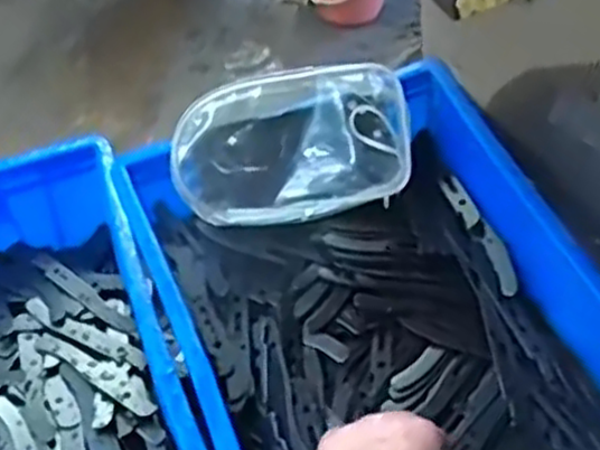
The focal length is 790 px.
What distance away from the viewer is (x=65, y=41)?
2.13 meters

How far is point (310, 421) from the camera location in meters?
0.58

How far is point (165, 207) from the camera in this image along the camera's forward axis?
0.71 metres

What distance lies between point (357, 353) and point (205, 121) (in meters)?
0.22

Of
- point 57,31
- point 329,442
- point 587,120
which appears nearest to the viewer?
point 329,442

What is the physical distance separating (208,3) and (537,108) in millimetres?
1711

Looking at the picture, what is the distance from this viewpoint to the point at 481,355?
0.62 m

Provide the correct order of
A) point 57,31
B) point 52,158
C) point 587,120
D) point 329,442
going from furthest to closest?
point 57,31, point 52,158, point 587,120, point 329,442

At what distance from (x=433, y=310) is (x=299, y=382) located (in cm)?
12.6

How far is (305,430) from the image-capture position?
570 millimetres

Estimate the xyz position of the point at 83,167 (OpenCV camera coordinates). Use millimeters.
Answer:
(-194, -52, 698)

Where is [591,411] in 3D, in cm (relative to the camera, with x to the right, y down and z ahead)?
(21.4, 13.7, 58.6)

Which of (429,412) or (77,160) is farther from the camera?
(77,160)

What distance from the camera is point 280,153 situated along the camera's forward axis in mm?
642

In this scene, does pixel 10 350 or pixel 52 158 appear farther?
pixel 52 158

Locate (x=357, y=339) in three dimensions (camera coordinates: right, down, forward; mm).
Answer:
(46, 92, 637)

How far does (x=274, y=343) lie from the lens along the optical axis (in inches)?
24.15

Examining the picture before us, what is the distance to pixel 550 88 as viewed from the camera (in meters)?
0.57

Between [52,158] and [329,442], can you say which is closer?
[329,442]

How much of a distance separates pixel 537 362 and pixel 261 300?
0.22 meters

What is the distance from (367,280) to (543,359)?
14.9 cm

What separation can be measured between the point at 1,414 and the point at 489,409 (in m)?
0.36

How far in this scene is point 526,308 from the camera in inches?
24.85
